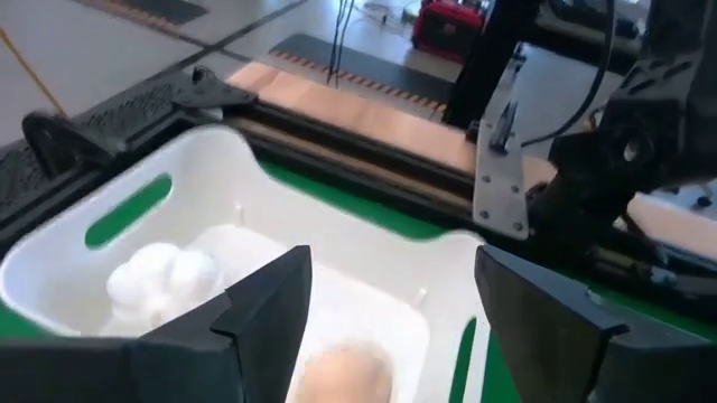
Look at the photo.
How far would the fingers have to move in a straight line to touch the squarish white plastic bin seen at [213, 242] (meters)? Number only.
0.186

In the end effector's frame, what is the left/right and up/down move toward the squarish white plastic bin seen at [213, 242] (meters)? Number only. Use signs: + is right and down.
(-0.115, 0.057)

